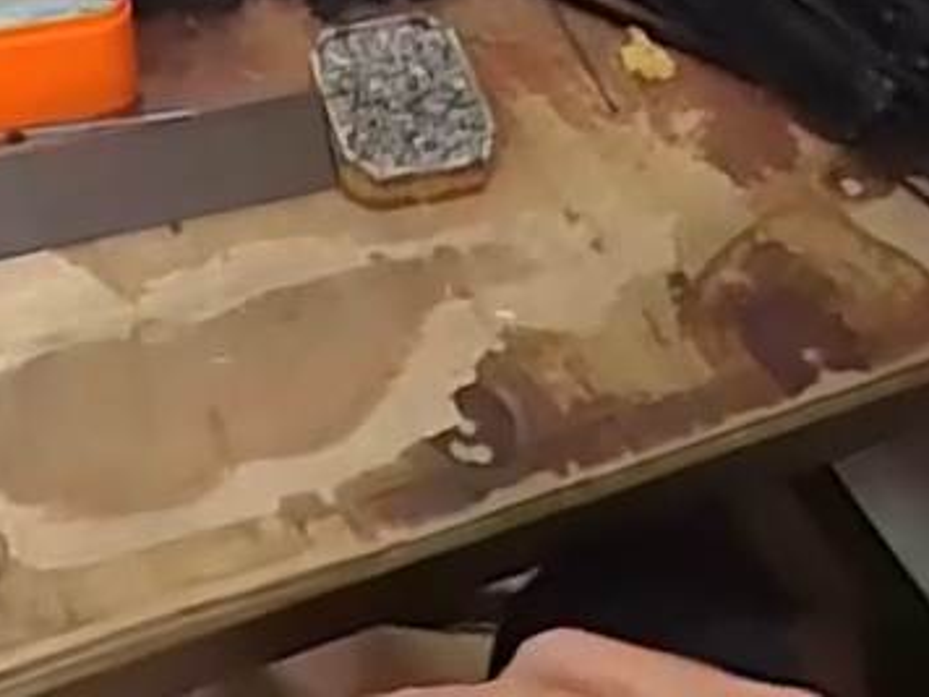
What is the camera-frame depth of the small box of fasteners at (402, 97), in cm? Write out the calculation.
Opposite edges: (383, 16), (428, 201)
Real span parallel to the image plane: about 7.5 cm
Span in the image = sqrt((428 - 383)^2 + (201 - 16)^2) = 190 px
Focal length: about 1470 px
Depth = focal length * real span / span in the image = 1470 * 7.5 / 190 = 58.0 cm
